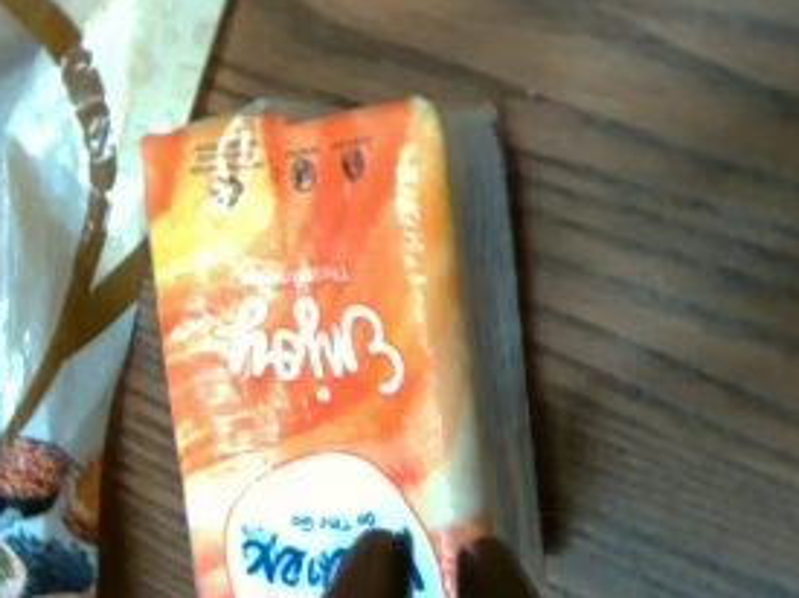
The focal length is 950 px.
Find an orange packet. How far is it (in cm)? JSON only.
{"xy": [329, 216], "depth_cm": 12.3}
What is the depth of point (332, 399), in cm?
12.4
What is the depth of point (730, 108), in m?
0.132
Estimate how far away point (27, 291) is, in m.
0.162
